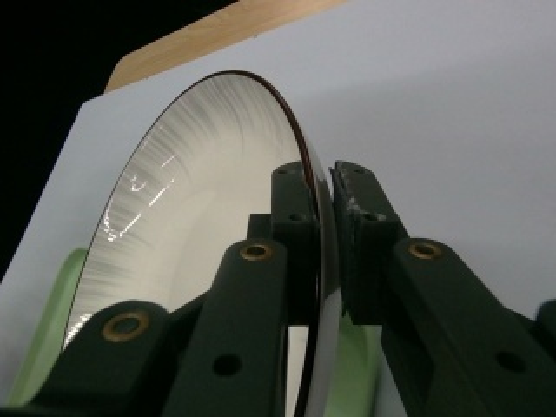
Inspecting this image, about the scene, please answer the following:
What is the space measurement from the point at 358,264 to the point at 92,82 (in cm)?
81.6

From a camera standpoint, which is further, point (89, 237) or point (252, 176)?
point (89, 237)

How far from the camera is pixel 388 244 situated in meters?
0.080

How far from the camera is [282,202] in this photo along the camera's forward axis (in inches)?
3.47

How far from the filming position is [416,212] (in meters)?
0.198

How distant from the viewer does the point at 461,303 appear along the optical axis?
5.8cm

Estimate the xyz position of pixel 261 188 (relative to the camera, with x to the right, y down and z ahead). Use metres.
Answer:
(-0.007, -0.008, 0.160)

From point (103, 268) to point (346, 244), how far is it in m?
0.160

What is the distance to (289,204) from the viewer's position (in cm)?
8.7

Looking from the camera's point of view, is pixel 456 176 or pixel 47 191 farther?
pixel 47 191

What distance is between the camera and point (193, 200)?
18.9 centimetres

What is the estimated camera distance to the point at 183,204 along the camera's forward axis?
0.636 feet

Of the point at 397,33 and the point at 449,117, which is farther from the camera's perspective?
the point at 397,33

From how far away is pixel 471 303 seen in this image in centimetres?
5.8

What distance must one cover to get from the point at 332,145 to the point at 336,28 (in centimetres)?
11.1

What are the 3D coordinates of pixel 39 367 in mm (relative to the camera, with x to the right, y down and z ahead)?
(-244, 163, 398)

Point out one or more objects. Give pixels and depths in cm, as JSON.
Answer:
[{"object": "plate", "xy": [193, 235], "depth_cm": 18.7}]
